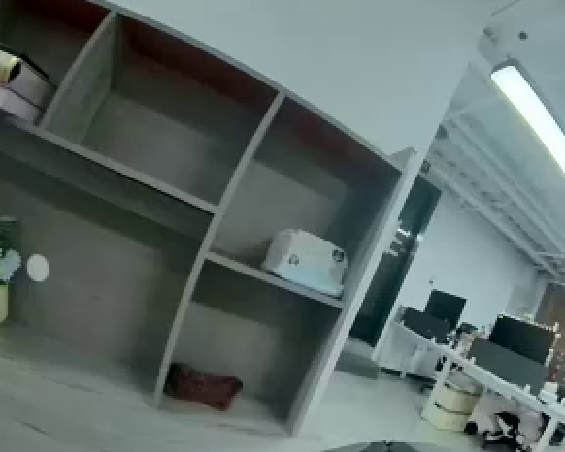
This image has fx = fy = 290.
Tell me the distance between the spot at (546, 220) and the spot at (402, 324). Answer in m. 2.381 meters
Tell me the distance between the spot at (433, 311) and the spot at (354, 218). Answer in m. 3.009 meters
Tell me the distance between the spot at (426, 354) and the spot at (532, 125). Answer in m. 3.364 meters
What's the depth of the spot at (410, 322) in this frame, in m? 3.204 meters
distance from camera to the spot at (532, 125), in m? 1.456 meters
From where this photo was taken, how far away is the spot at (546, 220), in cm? 274.5 centimeters
